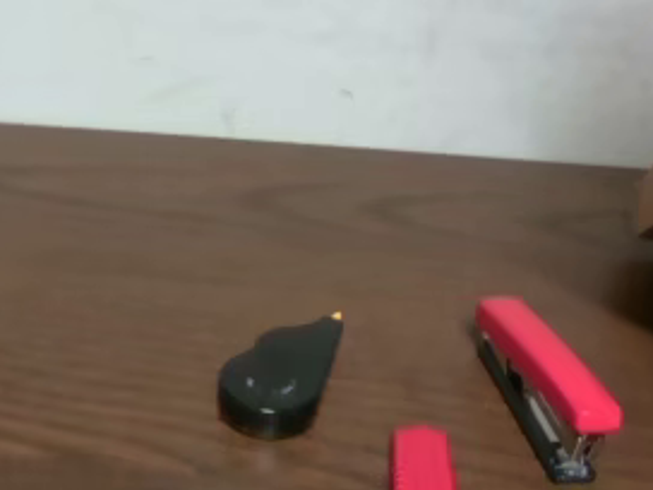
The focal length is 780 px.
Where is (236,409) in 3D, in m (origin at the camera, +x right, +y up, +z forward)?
(-0.039, -0.071, 0.333)

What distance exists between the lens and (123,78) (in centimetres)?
58.5

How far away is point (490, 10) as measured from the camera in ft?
1.85

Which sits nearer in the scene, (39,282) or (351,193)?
(39,282)

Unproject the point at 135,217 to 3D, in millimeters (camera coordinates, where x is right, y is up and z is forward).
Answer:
(-123, 18, 492)

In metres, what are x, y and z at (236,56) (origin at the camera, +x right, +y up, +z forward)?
(-0.068, 0.139, 0.578)

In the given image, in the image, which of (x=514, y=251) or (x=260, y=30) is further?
(x=260, y=30)

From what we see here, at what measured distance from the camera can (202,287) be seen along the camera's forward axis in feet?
1.42

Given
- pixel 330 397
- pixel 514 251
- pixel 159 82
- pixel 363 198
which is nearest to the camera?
pixel 330 397

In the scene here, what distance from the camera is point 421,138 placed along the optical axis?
0.61 meters

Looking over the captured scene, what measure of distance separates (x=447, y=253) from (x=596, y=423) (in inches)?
7.57

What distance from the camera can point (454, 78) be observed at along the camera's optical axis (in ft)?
1.94

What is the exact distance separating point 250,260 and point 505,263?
0.15 m

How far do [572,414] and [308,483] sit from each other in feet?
0.35

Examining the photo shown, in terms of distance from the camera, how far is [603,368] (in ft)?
1.35

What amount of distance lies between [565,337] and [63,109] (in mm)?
403

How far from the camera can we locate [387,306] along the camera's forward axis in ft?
1.43

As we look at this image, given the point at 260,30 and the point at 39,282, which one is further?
the point at 260,30

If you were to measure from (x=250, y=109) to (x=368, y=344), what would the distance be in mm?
263

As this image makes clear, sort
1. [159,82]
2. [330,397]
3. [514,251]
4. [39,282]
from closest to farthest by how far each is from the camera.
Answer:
[330,397]
[39,282]
[514,251]
[159,82]

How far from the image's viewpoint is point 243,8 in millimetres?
560

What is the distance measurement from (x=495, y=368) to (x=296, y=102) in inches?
11.34

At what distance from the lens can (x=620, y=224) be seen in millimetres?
551
